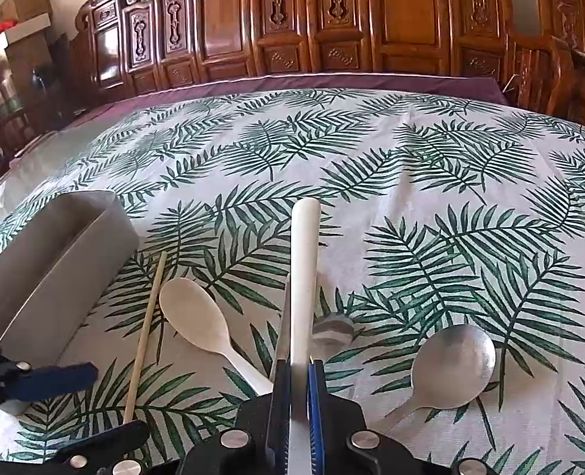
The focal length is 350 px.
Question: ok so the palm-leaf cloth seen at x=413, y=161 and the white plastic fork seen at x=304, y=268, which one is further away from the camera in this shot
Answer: the palm-leaf cloth

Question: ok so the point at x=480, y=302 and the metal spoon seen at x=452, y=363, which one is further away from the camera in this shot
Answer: the point at x=480, y=302

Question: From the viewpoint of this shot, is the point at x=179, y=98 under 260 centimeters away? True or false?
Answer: true

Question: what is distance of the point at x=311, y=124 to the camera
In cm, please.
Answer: 45.2 centimeters

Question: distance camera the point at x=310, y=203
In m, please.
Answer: 0.160 meters

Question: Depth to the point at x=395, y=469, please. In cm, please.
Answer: 6.0 centimeters

